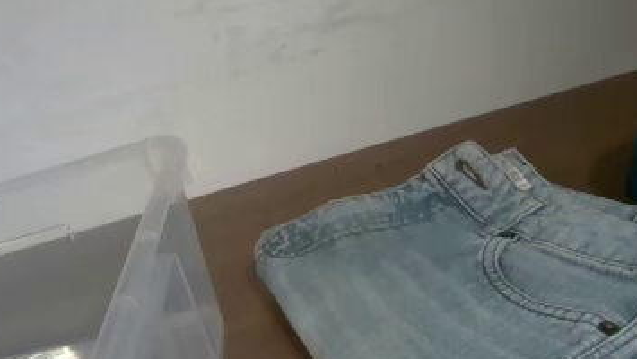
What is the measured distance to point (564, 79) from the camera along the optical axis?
0.636m

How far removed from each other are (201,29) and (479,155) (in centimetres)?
29.2

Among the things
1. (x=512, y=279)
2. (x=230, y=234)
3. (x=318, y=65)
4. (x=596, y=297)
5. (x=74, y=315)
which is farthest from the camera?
(x=318, y=65)

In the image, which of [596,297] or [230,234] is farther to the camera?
[230,234]

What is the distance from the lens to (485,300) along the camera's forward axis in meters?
0.326

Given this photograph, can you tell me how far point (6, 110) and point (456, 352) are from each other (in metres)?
0.494

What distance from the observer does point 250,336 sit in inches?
15.44

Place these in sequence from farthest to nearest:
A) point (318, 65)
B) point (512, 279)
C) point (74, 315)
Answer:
point (318, 65)
point (74, 315)
point (512, 279)

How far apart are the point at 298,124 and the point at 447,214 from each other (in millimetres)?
244

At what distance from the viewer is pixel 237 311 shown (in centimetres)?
42.2

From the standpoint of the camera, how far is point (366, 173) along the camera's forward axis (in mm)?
583

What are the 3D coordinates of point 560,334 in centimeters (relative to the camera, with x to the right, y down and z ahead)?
(11.7, 7.5, 28.2)

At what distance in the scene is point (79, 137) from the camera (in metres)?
0.587

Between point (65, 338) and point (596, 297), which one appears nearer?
point (596, 297)

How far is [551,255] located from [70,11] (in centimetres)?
46.0

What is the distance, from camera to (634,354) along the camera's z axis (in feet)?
0.868

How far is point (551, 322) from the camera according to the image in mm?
293

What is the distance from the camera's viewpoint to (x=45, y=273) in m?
0.411

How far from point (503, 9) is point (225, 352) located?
1.412 ft

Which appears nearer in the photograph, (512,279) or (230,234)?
(512,279)

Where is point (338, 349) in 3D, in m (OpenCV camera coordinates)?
(0.011, 0.095, 0.319)

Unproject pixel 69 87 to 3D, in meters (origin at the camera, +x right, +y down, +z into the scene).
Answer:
(-0.245, -0.091, 0.566)

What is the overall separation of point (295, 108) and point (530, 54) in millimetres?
246
